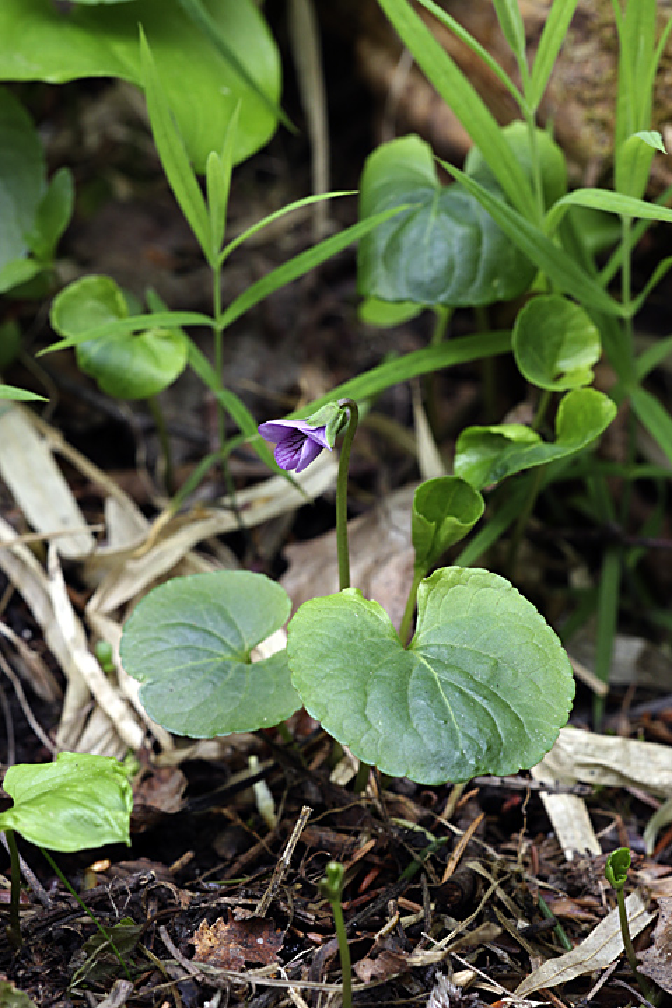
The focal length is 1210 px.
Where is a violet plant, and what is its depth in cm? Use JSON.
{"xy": [356, 648], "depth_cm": 18.4}
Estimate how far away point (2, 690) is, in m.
0.23
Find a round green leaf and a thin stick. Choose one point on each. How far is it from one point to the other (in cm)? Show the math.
Round green leaf: at (438, 679), depth ≈ 18.2 cm
Thin stick: at (283, 864), depth ≈ 19.4 cm
Gap in the image plane ≈ 3.9 cm
Depth gap = 19.4 - 18.2 = 1.2 cm
Straight-line distance = √(gap in the image plane² + depth gap²) = √(3.9² + 1.2²) = 4.1 cm
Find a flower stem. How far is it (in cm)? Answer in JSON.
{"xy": [343, 493], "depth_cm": 19.5}
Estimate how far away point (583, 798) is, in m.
0.22
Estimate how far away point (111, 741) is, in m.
0.23
